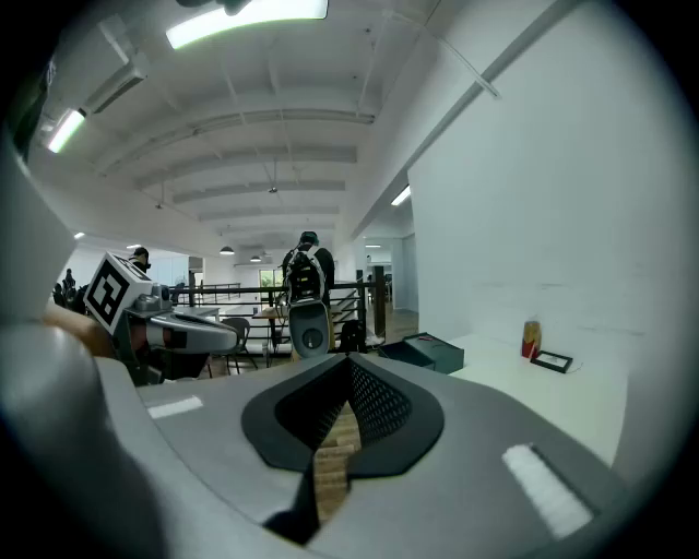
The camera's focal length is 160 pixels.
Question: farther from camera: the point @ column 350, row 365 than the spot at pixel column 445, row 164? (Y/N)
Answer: N

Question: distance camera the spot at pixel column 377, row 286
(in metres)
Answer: 2.56

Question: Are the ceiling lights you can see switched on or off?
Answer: The ceiling lights are switched on.

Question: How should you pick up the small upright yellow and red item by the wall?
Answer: Grip gently around its middle, keeping it upright

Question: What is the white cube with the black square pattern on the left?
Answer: A visual marker cube

